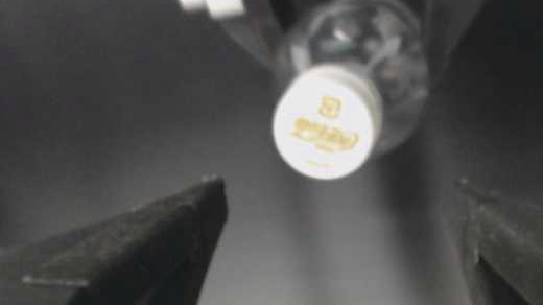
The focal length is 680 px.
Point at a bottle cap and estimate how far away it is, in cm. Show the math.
Pixel: (326, 121)
Opposite edges: (298, 172), (356, 75)
Apparent span = √((356 - 298)² + (172 - 75)²) = 113 px
True span ≈ 3.6 cm
Distance = focal length · true span / apparent span = 680 · 3.6 / 113 = 21.7 cm
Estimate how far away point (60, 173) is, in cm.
44.3
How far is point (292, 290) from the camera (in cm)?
44.4
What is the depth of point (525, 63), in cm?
38.5
